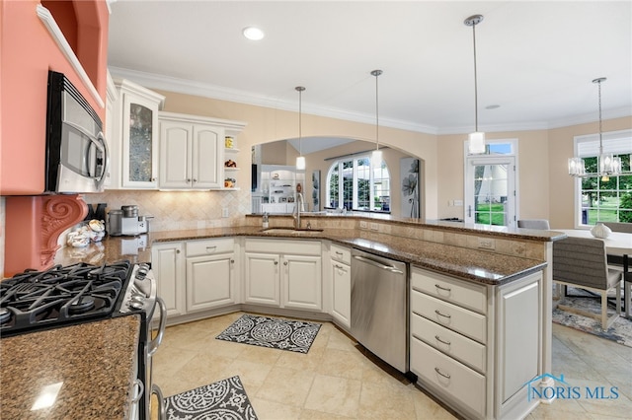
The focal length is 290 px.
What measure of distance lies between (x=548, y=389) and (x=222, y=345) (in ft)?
7.95

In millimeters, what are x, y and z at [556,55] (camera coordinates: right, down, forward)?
(2369, -1523, 2875)

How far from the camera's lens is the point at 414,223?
104 inches

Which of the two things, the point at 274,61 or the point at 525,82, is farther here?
the point at 525,82

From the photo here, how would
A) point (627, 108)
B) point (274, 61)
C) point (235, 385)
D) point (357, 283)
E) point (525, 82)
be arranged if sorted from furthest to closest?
point (627, 108) → point (525, 82) → point (274, 61) → point (357, 283) → point (235, 385)

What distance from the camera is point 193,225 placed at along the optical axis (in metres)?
3.59

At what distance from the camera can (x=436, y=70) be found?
126 inches

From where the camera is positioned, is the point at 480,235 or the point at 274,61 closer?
the point at 480,235

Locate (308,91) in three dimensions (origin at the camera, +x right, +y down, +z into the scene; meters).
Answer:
(-0.10, -1.56, 3.83)

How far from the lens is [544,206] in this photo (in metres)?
5.42

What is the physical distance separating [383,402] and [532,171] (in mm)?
5431

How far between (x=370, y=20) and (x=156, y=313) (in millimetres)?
3234

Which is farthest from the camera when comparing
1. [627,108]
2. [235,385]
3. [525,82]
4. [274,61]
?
[627,108]

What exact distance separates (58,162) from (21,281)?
0.56 meters

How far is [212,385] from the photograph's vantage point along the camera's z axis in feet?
6.69

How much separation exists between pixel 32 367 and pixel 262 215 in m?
3.18

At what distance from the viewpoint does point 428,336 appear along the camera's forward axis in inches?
74.4

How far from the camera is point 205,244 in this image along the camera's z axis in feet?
10.1

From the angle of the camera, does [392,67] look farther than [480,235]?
Yes

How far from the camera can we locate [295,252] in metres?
3.09

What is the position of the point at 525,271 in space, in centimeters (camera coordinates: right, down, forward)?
(122, 36, 169)

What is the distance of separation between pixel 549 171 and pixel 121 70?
22.3 ft

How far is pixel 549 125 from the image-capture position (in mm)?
5312
